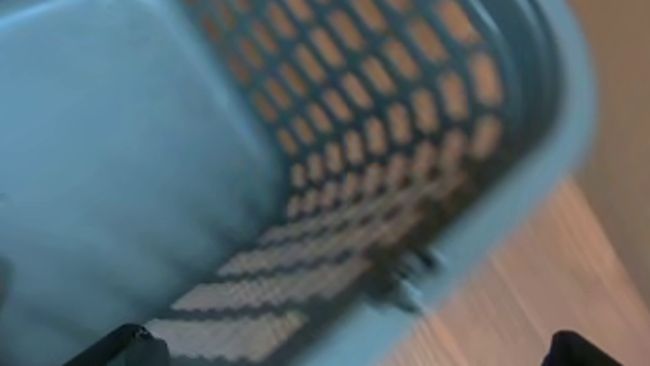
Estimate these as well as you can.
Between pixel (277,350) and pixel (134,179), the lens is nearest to pixel (277,350).
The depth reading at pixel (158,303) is 16 inches.
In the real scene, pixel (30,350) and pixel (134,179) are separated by 5 inches, point to point.
